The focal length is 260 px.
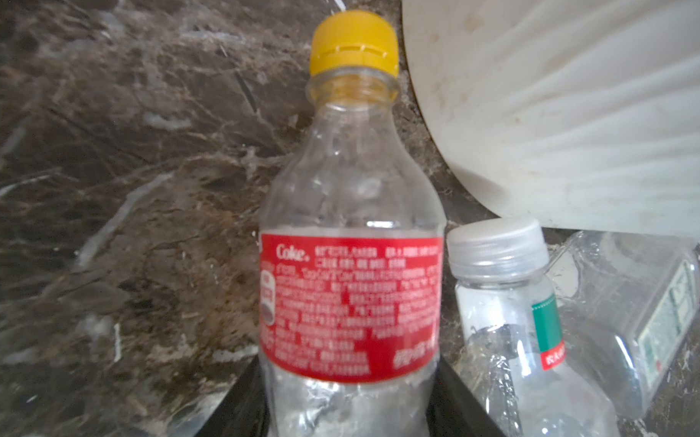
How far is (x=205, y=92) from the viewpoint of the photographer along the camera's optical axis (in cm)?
10.3

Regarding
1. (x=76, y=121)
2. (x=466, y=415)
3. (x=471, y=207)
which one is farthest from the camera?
(x=471, y=207)

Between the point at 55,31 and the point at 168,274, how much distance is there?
0.277 feet

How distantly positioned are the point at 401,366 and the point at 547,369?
3.49 inches

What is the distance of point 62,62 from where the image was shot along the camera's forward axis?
8.6cm

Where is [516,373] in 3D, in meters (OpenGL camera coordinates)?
(0.071, -0.062, -0.109)

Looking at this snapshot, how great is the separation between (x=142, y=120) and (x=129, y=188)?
24 millimetres

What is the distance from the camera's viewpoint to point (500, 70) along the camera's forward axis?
0.326ft

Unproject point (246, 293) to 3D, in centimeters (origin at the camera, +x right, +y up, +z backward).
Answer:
(-4.4, -3.0, -10.7)

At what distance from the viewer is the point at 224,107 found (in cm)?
10.6

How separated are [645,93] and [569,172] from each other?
35 millimetres

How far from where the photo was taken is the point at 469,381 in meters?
0.13

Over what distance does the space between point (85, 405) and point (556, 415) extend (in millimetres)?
177

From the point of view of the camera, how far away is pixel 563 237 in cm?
20.1

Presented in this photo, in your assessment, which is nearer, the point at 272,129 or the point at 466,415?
the point at 466,415

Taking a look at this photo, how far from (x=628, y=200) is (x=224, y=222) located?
0.16 metres

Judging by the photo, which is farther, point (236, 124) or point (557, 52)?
point (236, 124)

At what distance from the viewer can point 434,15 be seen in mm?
119

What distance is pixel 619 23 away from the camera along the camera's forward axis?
69 millimetres

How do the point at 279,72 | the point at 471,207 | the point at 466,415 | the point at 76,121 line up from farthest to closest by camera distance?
the point at 471,207
the point at 279,72
the point at 76,121
the point at 466,415

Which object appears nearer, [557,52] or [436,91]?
[557,52]

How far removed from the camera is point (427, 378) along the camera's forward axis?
0.232 feet

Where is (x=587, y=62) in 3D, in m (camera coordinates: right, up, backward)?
(0.071, 0.044, -0.078)
